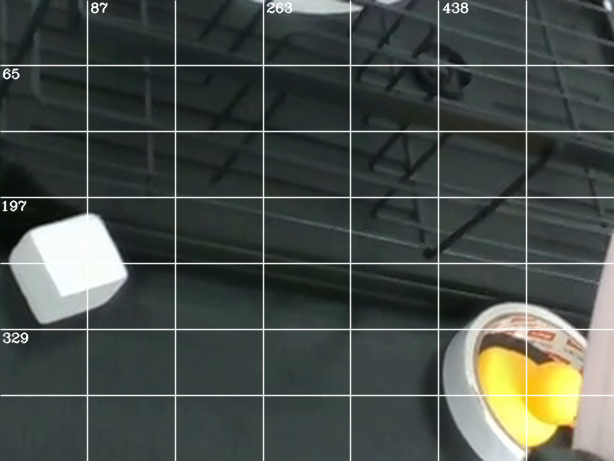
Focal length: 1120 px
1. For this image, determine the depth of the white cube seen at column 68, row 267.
About 45.7 cm from the camera.
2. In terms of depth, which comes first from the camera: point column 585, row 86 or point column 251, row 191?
point column 251, row 191
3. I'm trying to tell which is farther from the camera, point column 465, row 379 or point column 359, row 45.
Point column 359, row 45 is more distant.
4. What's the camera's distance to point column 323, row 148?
I'd say 59.9 cm.
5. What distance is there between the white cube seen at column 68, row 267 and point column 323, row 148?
Roughly 18.7 cm.
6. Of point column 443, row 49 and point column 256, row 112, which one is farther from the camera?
I think point column 443, row 49.
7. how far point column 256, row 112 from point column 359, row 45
Somewhere around 9.6 cm.
